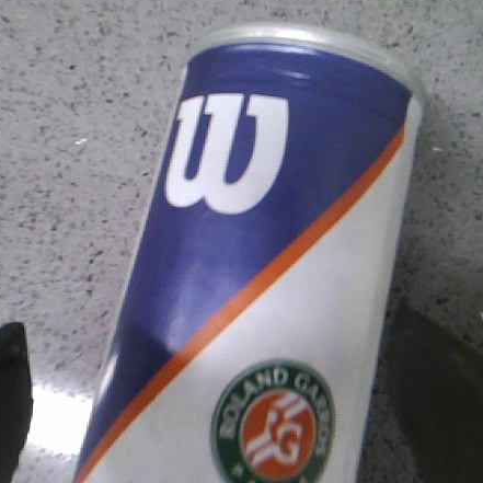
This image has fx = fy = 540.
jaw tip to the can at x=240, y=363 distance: 8 mm
